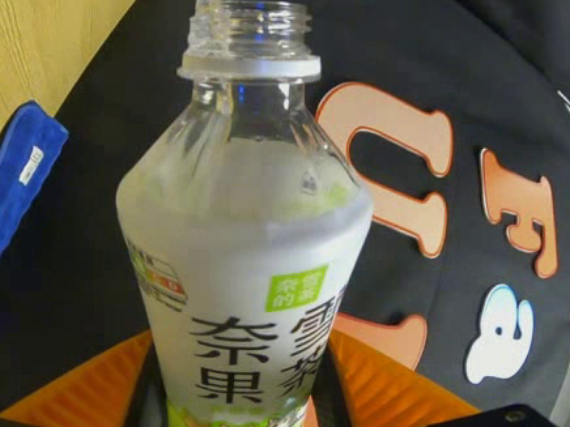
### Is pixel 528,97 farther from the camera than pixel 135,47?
Yep.

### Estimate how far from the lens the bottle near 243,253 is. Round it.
3 in.

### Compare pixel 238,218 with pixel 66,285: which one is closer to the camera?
Pixel 238,218.

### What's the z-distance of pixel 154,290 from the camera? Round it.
3 in.

